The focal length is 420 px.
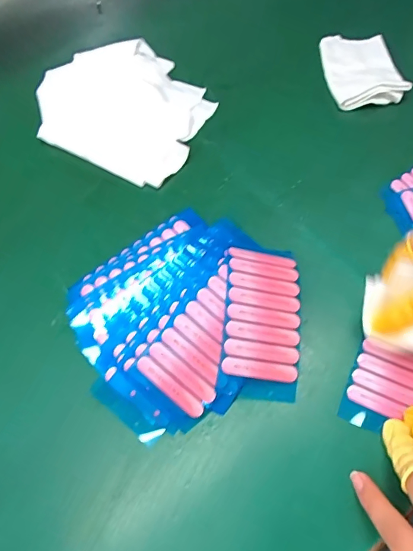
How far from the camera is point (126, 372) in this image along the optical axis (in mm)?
276

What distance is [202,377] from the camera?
0.886 ft

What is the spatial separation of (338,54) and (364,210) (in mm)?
186

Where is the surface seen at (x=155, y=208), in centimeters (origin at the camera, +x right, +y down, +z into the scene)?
(-4.2, -5.6, 35.2)

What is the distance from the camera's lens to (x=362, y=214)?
0.342 metres

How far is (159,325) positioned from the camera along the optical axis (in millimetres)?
280

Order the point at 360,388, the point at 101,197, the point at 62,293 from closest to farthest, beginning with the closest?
the point at 360,388 → the point at 62,293 → the point at 101,197

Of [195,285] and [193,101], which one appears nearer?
[195,285]

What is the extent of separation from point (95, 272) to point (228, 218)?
0.373 feet

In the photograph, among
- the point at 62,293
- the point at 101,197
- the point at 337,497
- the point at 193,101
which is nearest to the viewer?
the point at 337,497

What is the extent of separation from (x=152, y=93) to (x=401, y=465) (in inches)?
14.50

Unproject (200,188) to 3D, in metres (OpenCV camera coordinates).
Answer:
(-0.005, -0.074, 0.358)

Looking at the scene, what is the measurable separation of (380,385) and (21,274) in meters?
0.272

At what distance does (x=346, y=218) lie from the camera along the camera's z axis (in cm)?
34.0

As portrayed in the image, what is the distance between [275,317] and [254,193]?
0.395 ft

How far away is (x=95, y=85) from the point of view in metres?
0.412

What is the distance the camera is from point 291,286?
0.984ft

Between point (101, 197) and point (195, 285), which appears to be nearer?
point (195, 285)

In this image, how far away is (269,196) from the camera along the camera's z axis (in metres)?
0.354

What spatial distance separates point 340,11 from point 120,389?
25.82 inches

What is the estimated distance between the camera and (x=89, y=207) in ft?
1.161

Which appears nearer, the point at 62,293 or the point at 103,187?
the point at 62,293

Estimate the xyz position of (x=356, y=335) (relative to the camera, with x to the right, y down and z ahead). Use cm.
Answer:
(10.6, 4.3, 29.9)
